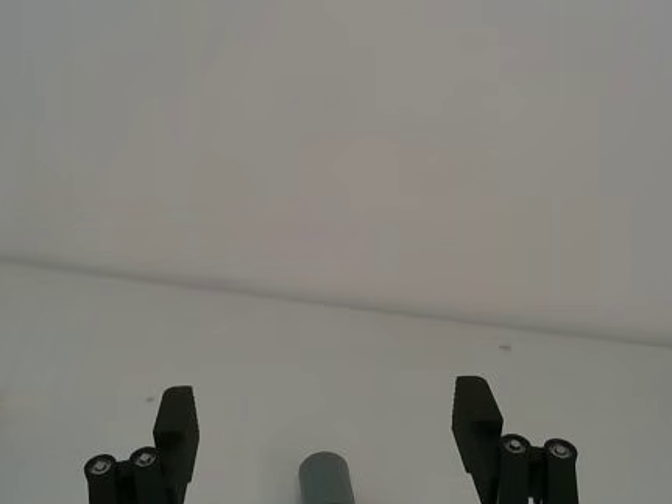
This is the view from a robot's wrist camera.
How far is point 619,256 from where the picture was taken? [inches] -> about 20.8 inches
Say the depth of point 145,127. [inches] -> about 19.9 inches
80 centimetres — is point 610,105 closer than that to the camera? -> yes
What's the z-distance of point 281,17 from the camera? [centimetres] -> about 45.5 centimetres
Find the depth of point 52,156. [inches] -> about 20.7 inches
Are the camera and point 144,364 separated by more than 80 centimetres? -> no
